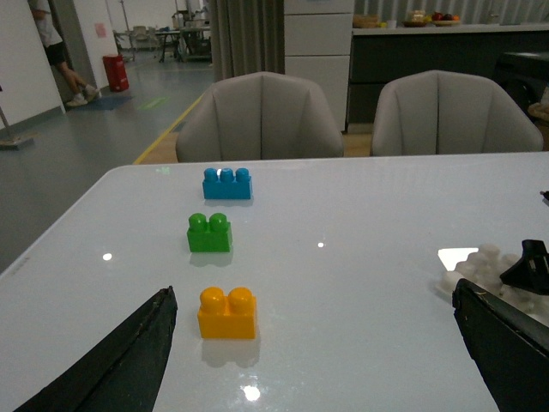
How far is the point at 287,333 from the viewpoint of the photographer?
1.344 feet

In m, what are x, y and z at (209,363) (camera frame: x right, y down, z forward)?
(-0.071, 0.169, 0.378)

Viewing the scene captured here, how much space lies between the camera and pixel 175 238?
597 millimetres

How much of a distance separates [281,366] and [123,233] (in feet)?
1.31

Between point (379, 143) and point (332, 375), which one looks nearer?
point (332, 375)

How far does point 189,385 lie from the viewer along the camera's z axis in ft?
1.17

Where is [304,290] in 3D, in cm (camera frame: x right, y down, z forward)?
(4.1, 10.9, 47.2)

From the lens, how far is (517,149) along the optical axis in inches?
36.76

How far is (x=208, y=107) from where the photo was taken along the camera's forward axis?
103.0 centimetres

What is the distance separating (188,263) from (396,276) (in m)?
0.31

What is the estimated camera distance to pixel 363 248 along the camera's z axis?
55.2cm

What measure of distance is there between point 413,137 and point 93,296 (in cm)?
91.6

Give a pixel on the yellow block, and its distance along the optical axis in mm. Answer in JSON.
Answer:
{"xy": [227, 312], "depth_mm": 388}

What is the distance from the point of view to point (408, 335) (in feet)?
1.31

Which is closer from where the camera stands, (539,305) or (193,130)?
(539,305)

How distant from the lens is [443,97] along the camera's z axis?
3.239 feet

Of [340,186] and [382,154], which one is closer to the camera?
[340,186]

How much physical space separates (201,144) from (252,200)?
388 mm
